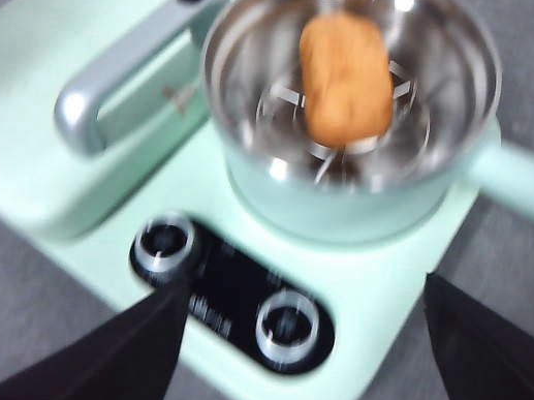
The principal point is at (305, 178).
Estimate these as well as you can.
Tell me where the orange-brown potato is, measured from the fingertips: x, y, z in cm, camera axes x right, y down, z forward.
(2.0, -9.4, 12.8)

